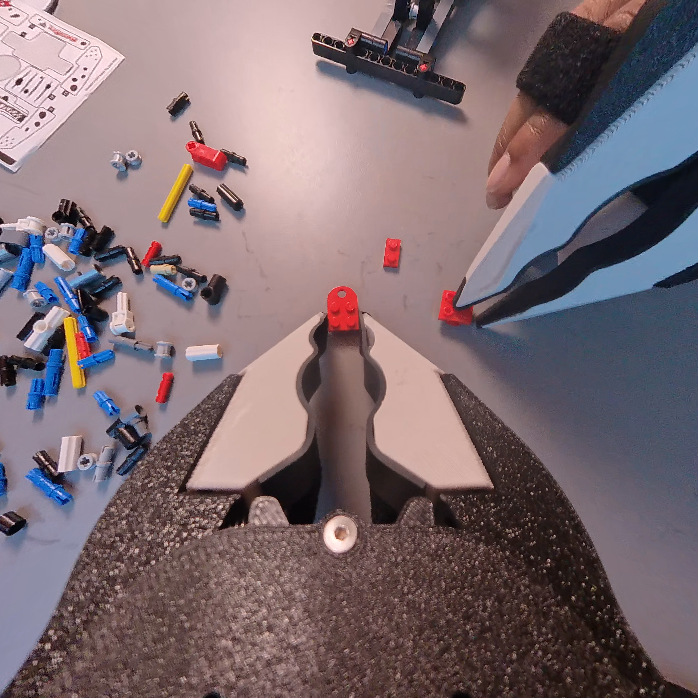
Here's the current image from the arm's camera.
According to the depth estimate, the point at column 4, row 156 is 182 millimeters from the camera.
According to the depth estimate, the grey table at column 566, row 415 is 146 millimeters from the camera.
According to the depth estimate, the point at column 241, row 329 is 159 millimeters from the camera.
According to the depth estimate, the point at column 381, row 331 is 120 millimeters from the camera.
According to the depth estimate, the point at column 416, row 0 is 200 millimeters from the camera.
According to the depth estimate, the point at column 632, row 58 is 74 millimeters from the camera.
